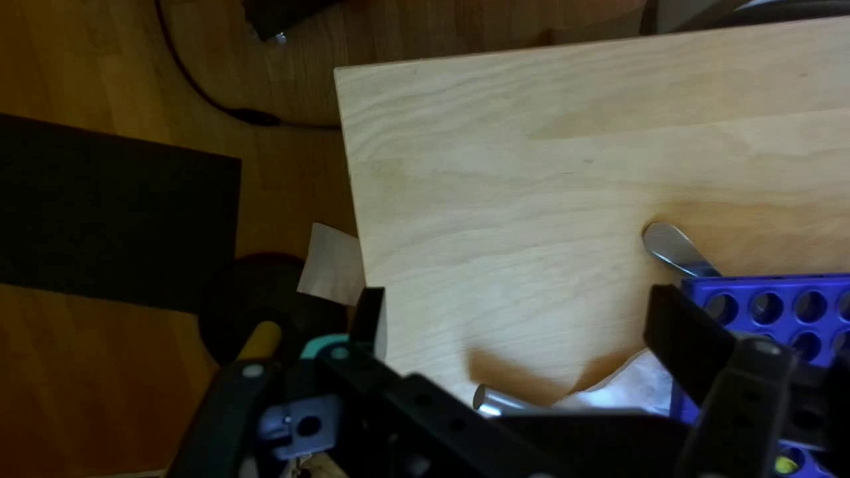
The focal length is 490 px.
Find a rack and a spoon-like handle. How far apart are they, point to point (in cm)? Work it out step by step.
Rack: at (744, 285), depth ≈ 35.3 cm
Spoon-like handle: at (674, 247), depth ≈ 37.3 cm
Difference in the image plane ≈ 4.9 cm
Depth difference = 37.3 − 35.3 = 2.0 cm
Total distance = √(difference in the image plane² + depth difference²) = √(4.9² + 2.0²) = 5.3 cm
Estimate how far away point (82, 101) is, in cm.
100.8
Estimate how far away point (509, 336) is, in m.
0.398
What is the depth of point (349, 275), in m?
1.152
